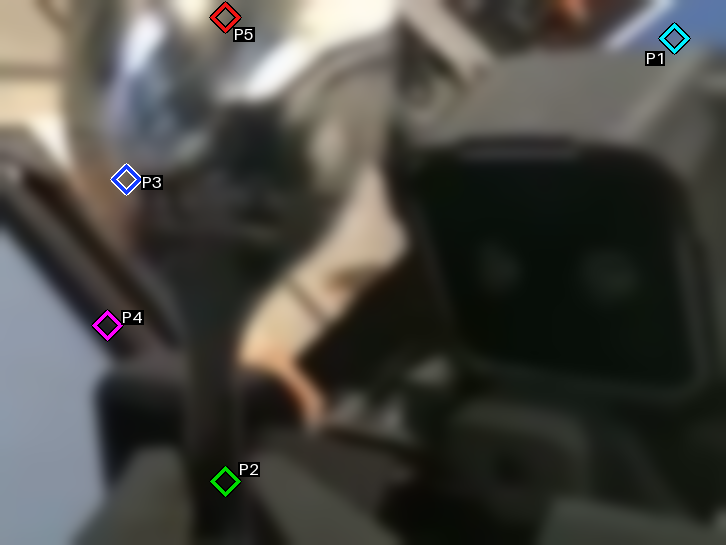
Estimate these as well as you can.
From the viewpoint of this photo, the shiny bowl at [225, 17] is 9.8 cm away.
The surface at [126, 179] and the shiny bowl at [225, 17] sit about 1.8 cm from each other.
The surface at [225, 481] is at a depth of 9.8 cm.
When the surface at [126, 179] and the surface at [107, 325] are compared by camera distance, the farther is the surface at [107, 325].
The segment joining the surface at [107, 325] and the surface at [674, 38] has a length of 46.7 cm.
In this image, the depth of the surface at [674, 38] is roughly 81.0 cm.
